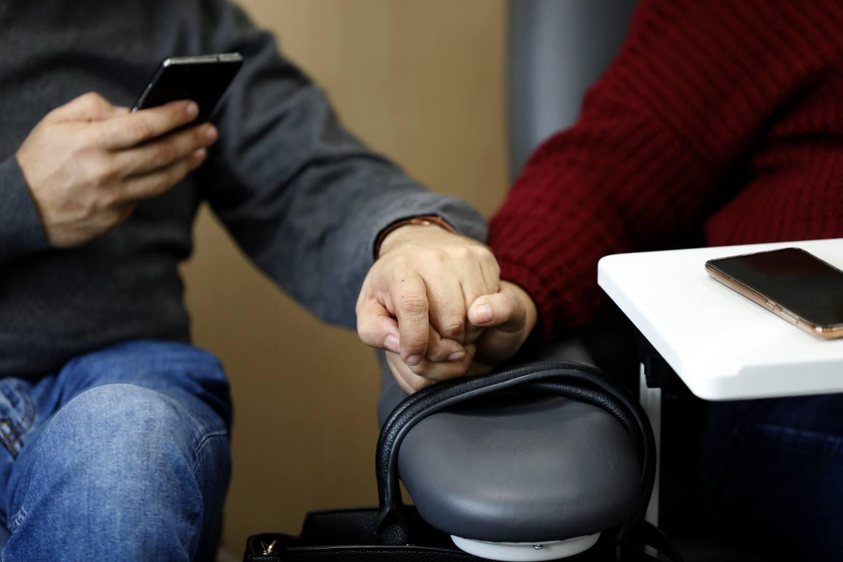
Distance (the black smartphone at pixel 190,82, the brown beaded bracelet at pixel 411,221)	8.5 in.
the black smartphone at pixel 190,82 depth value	41.8 in.
